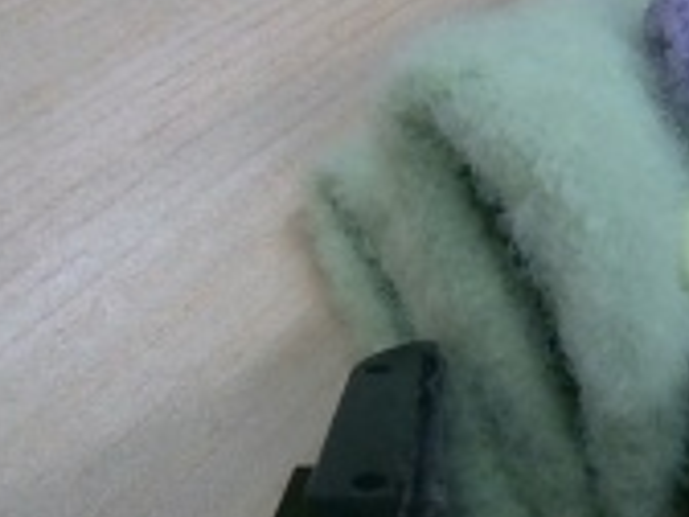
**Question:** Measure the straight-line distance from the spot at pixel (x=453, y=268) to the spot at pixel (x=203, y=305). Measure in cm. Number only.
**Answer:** 3.3

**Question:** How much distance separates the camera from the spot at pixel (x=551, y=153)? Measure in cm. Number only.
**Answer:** 8.7

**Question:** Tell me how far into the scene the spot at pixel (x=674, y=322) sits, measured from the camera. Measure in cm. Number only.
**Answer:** 8.7

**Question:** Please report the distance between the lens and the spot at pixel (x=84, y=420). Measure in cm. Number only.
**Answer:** 10.1

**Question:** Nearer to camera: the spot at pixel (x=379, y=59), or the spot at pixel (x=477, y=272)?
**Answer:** spot at pixel (x=477, y=272)

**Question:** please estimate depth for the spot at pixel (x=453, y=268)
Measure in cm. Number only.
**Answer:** 9.3

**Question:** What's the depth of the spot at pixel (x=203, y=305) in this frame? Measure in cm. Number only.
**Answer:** 11.1

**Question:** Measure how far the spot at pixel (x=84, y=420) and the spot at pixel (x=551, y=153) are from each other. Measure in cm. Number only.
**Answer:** 5.8

